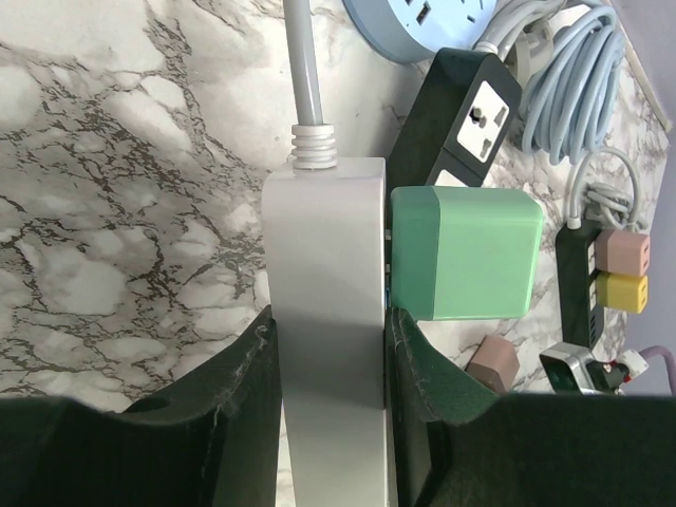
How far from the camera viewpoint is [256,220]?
0.22 m

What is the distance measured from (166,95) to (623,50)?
0.34 m

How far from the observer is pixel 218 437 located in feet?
0.20

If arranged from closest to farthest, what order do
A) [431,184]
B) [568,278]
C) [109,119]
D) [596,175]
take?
[109,119], [431,184], [568,278], [596,175]

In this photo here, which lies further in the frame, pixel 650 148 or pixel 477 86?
pixel 650 148

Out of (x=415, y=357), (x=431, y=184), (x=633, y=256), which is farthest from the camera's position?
(x=633, y=256)

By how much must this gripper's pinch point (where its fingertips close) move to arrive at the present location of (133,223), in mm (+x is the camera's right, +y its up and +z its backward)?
(-82, 32, -36)

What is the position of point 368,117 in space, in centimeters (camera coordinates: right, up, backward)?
(1.8, 7.7, -26.1)

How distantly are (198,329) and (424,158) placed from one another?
0.14m

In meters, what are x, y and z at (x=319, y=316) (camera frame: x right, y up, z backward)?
(-0.005, -0.017, -0.124)

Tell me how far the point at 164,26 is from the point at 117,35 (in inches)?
0.73

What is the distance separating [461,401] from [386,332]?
5.4cm

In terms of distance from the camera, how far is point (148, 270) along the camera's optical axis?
0.19 m

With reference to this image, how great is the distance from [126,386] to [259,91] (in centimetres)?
14.1

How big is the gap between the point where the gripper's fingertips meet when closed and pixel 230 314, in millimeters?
90

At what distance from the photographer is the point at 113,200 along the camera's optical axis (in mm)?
179

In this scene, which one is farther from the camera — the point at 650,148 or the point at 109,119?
the point at 650,148

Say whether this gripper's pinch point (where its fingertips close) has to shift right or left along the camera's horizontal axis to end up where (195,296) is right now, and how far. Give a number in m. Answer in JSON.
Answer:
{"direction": "left", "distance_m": 0.064}

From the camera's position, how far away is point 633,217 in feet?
1.75

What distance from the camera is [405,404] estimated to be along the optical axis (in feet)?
0.24

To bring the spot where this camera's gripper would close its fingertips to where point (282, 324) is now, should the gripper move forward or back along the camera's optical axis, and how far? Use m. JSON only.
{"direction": "back", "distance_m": 0.024}

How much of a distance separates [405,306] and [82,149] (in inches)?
5.05

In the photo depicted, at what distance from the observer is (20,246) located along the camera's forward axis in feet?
0.53

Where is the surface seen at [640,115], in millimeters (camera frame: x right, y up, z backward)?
(417, 190, -604)

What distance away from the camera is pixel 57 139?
0.538ft

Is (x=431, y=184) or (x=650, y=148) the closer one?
(x=431, y=184)

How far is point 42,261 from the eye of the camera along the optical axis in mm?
167
